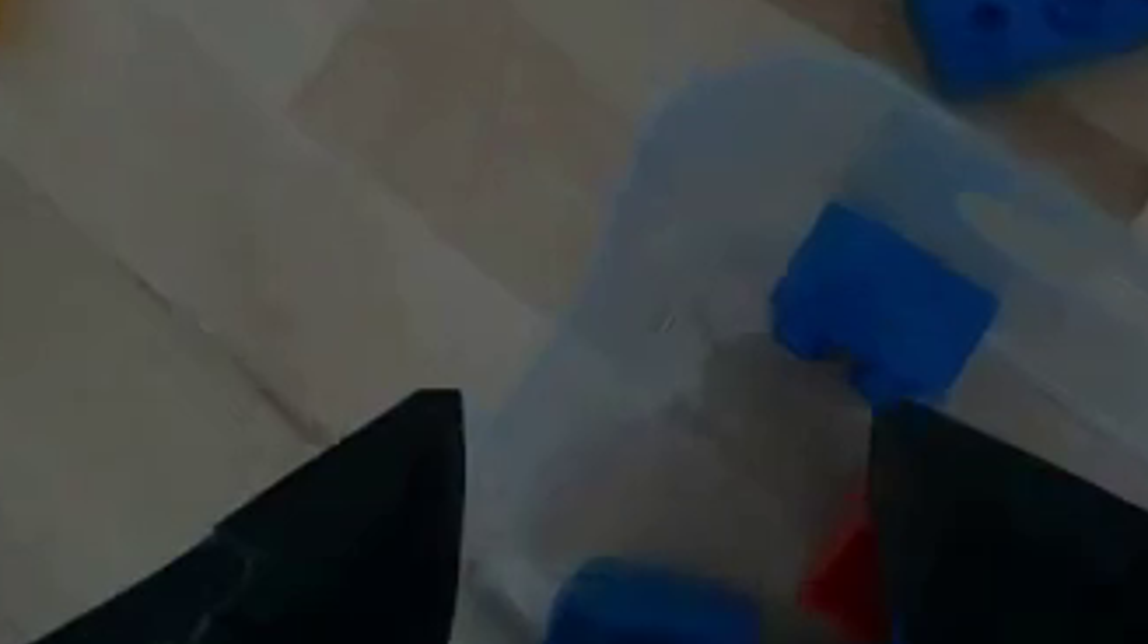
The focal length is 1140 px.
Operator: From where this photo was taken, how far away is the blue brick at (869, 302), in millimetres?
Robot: 183 millimetres
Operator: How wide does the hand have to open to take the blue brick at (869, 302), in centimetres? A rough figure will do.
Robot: 2 centimetres
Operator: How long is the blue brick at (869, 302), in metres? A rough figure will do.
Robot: 0.03 metres
